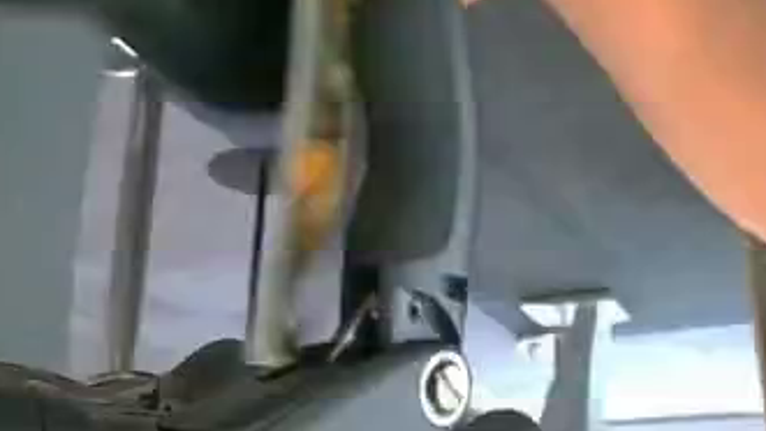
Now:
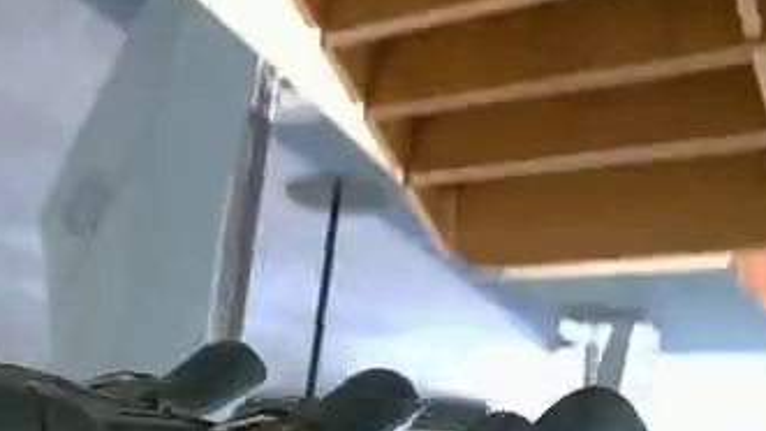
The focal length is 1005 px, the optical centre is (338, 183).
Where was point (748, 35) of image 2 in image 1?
out of view
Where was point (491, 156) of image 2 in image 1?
out of view
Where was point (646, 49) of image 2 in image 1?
out of view
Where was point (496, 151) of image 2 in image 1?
out of view
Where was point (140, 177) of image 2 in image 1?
out of view
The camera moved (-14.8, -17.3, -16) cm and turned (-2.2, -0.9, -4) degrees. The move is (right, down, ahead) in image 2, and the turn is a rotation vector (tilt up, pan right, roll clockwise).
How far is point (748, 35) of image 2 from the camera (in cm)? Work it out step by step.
In image 1: out of view, so can't triangulate
Depth ≈ 21.2 cm
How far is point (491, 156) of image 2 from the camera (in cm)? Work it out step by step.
In image 1: out of view, so can't triangulate
Depth ≈ 26.4 cm
